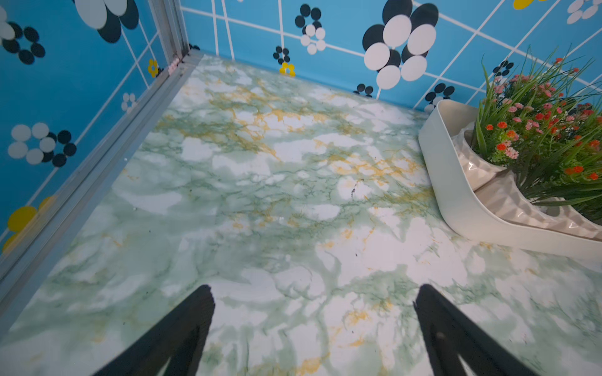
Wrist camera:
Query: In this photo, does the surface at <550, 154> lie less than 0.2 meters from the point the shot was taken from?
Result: No.
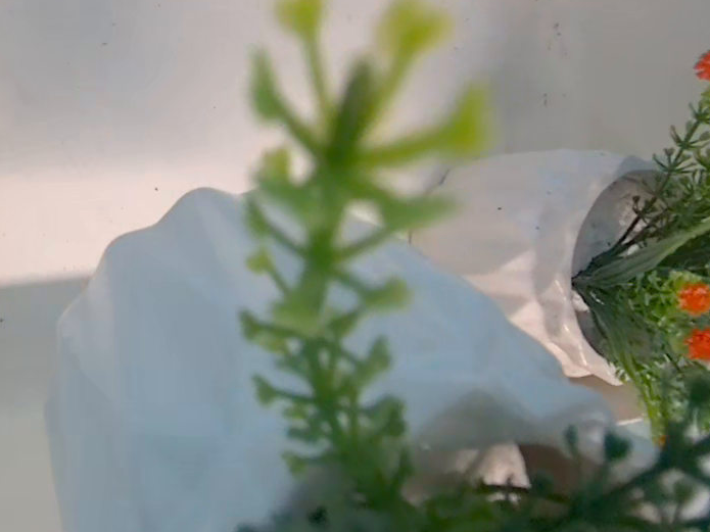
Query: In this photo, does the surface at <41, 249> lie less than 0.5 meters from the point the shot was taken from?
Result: Yes.
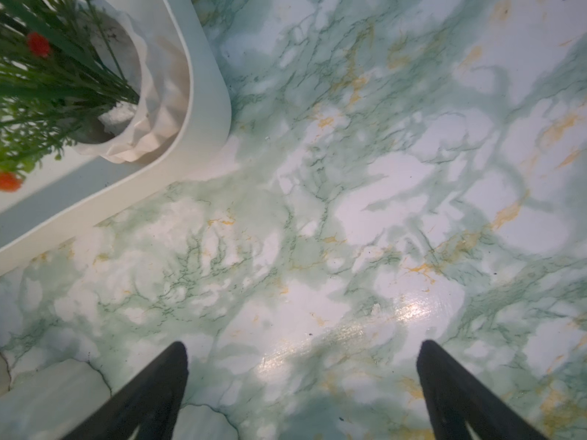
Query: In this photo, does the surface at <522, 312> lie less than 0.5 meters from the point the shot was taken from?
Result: Yes.
